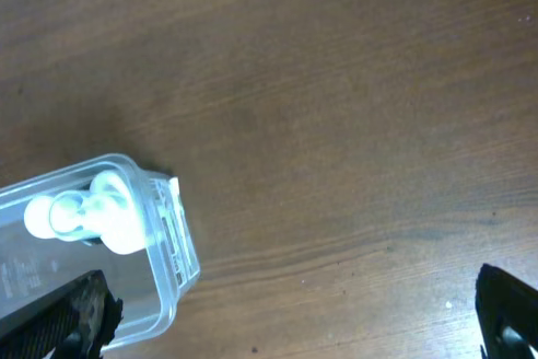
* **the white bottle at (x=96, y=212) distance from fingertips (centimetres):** 19.8
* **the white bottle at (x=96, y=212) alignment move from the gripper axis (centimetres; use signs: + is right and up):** [-12.8, -6.4]
